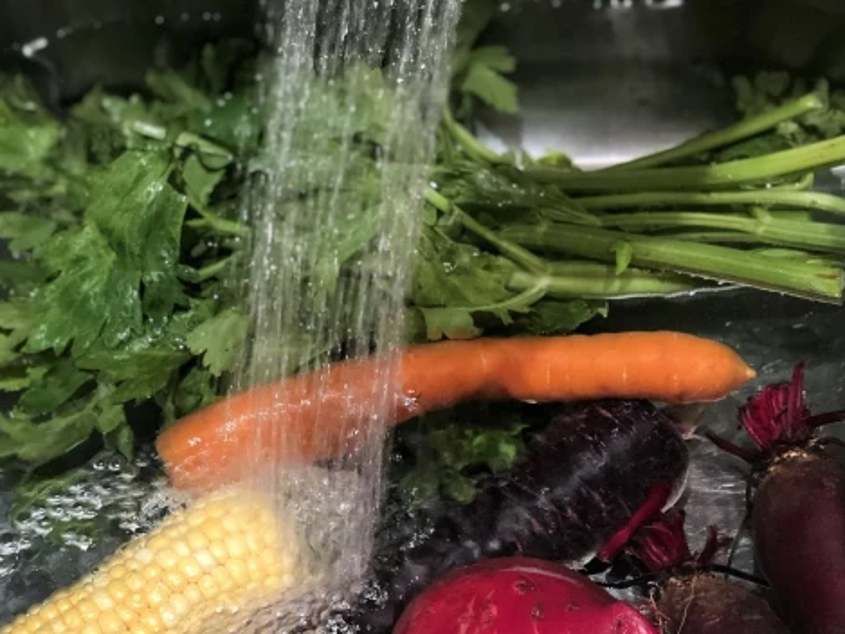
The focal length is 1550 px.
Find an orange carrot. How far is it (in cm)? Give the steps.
Pixel: (438, 386)
Endpoints: (157, 445), (730, 348)
Span in pixels = √((730 - 157)² + (445 - 348)²) = 581 px
Physical span ≈ 18.1 cm
Distance from the camera = focal length × physical span / span in pixels = 1550 × 18.1 / 581 = 48.3 cm
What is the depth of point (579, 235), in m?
0.488
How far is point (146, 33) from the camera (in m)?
0.586
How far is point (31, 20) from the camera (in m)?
0.579
